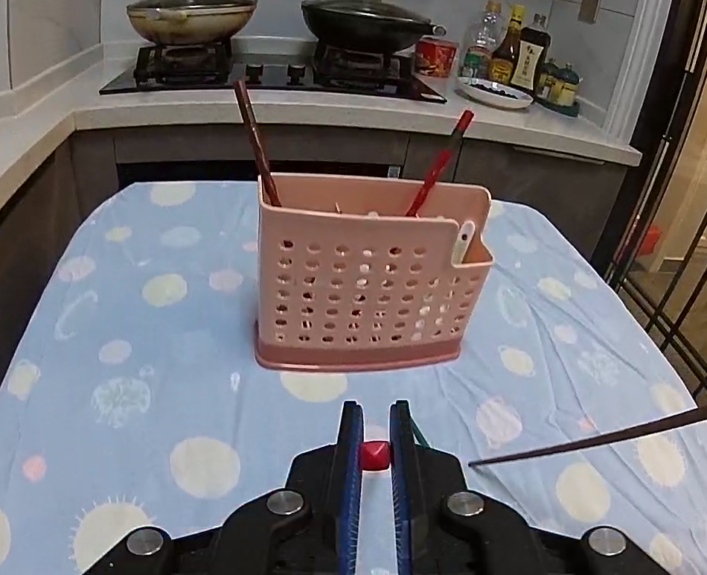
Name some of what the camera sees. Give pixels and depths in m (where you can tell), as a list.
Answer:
- table [137,348]: 0.366 m
- pink perforated utensil basket [371,284]: 0.337 m
- red chopstick [375,456]

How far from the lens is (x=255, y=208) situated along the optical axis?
1.862 ft

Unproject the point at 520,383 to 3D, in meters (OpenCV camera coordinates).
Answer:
(0.154, 0.088, 0.397)

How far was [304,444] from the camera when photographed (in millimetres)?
320

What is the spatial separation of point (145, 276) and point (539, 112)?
3.546ft

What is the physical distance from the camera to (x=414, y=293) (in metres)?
0.351

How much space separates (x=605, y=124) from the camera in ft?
3.635

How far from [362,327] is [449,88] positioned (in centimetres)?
98.1

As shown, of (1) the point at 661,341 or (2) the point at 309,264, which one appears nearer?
(2) the point at 309,264

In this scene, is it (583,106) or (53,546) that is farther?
(583,106)

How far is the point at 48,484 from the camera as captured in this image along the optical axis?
248mm

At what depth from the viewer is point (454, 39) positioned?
4.322 feet

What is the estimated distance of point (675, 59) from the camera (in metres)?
0.875

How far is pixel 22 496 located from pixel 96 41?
4.336ft

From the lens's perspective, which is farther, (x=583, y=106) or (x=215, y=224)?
(x=583, y=106)

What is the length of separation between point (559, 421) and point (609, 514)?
10.0cm

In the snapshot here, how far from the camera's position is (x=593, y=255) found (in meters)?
1.229

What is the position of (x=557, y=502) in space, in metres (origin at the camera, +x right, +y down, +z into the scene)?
(0.155, 0.165, 0.298)
